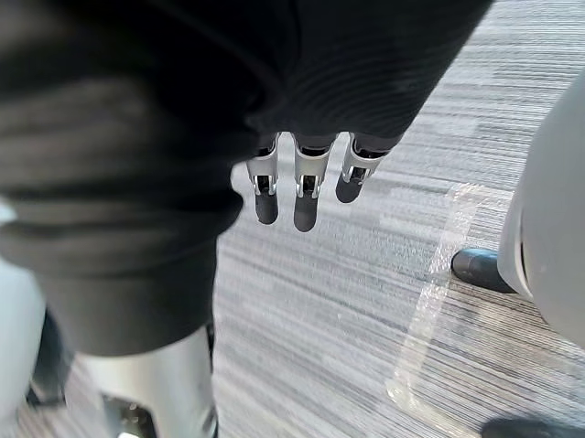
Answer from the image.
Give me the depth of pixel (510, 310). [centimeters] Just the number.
43.3
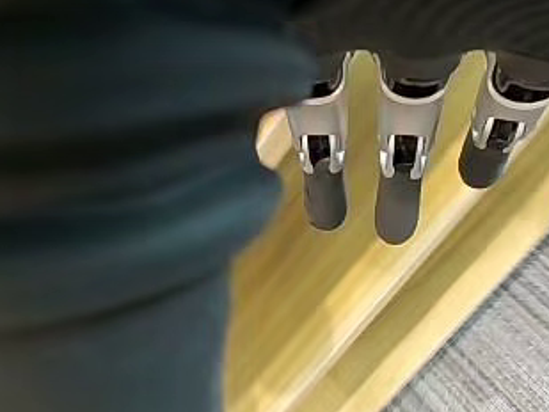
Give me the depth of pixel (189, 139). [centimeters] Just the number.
5.1
